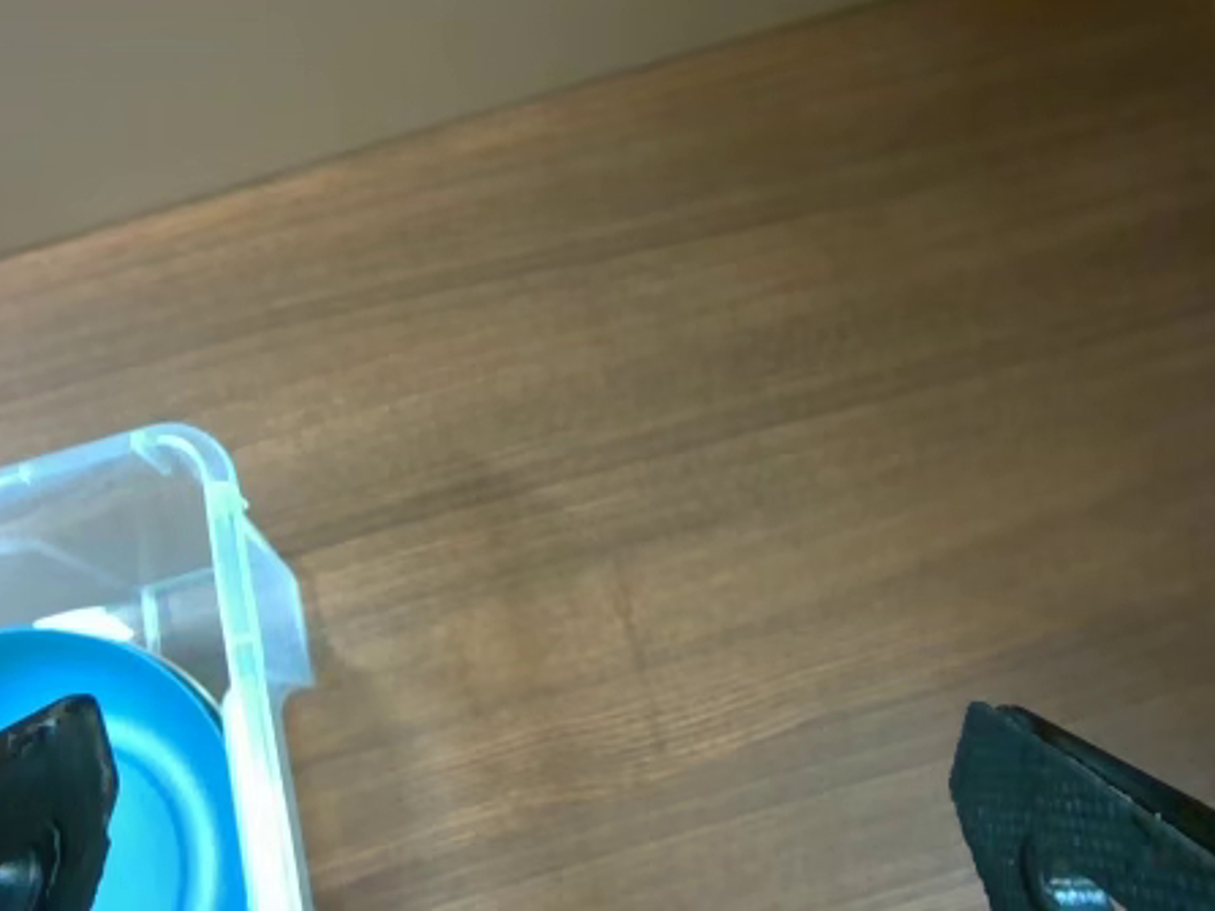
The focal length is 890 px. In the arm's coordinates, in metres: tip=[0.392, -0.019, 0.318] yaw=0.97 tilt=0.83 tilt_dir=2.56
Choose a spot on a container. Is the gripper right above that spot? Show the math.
Container: at (93, 542)
Where the gripper would land: (569, 777)
Offset right in the picture ≈ -0.201 m
Offset up in the picture ≈ 0.089 m
Picture right, in the arm's axes = (cos(yaw), sin(yaw)) = (cos(0.97), sin(0.97)) = (0.565, 0.825)
Picture up, in the arm's axes = (-sin(yaw), cos(yaw)) = (-0.825, 0.565)
Move = offset right × picture right + offset up × picture up = -0.201 × (0.565, 0.825) + 0.089 × (-0.825, 0.565) = (-0.187, -0.116) m
Target = tip + move = (0.392, -0.019) + (-0.187, -0.116) = (0.205, -0.135) m
Distance to move = √((-0.187)² + (-0.116)²) = 0.220 m
Lined up (within 0.02 m)? 0.220 ≥ 0.02, so no
